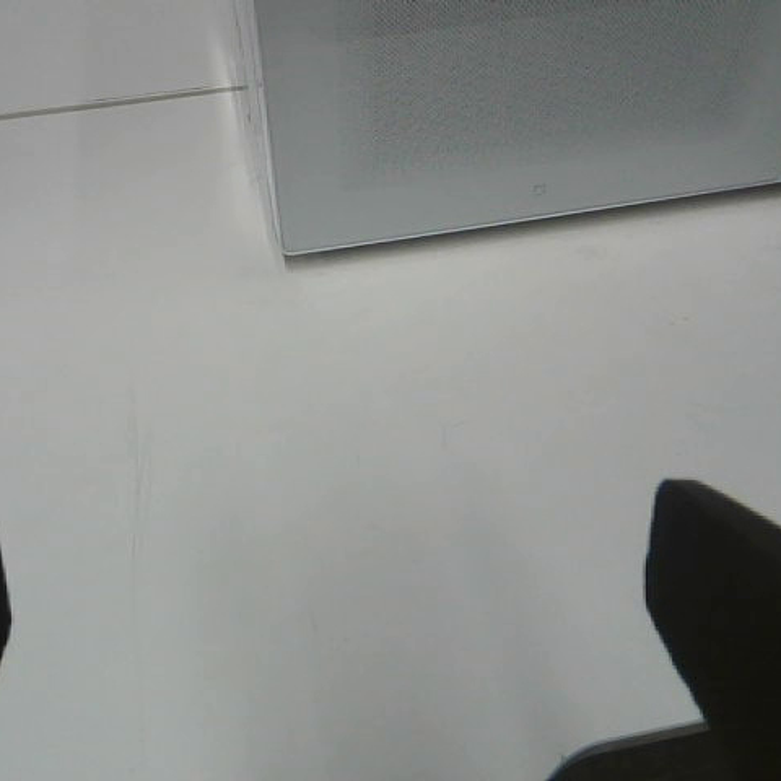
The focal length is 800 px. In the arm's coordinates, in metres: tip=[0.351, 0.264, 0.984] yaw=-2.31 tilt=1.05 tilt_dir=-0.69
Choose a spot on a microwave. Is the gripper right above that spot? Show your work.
Microwave: pixel (407, 117)
Spot straight below the gripper: below the image
Offset right in the image ≈ 0.035 m
Offset up in the image ≈ 0.346 m
Image right, in the arm's axes = (cos(yaw), sin(yaw)) = (cos(-2.31), sin(-2.31)) = (-0.674, -0.739)
Image up, in the arm's axes = (-sin(yaw), cos(yaw)) = (0.739, -0.674)
Move = offset right · image right + offset up · image up = 0.035 · (-0.674, -0.739) + 0.346 · (0.739, -0.674) = (0.232, -0.259) m
New position = tip + move = (0.351, 0.264) + (0.232, -0.259) = (0.583, 0.005) m
Distance to move = √(0.232² + (-0.259)²) = 0.348 m
Lined up (within 0.02 m)? 0.348 ≥ 0.02, so no
